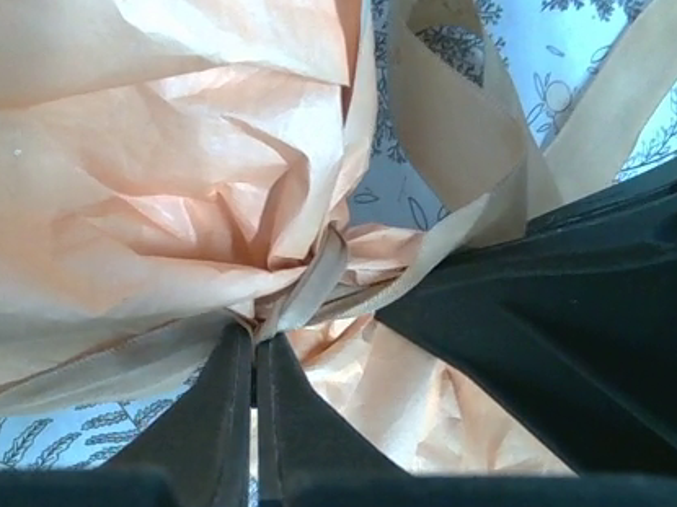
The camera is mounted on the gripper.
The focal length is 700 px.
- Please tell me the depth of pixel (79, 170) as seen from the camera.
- Approximately 14.0 cm.
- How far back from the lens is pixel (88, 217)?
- I'd estimate 13.7 cm.
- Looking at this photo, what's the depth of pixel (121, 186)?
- That's 14.0 cm.
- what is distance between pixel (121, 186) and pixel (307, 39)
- Roughly 4.8 cm.
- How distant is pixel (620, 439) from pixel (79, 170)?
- Looks like 12.4 cm.
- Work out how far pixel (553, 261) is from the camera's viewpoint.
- It's about 13.6 cm away.
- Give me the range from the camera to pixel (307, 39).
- Pixel (307, 39) sits about 14.2 cm away.
